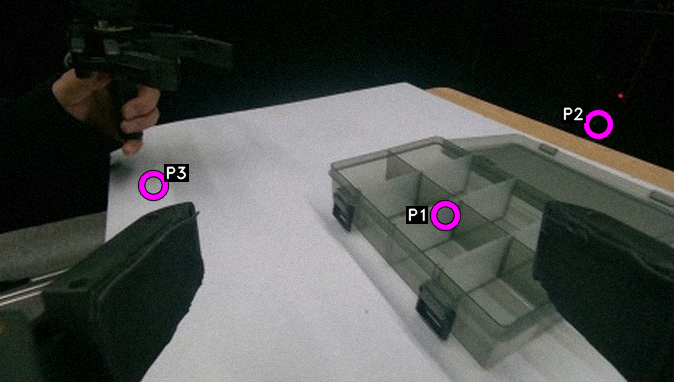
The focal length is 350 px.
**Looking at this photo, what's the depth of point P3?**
36.3 centimeters

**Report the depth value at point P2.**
160.0 centimeters

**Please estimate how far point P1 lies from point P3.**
29.5 centimeters

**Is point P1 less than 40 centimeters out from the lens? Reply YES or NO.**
YES

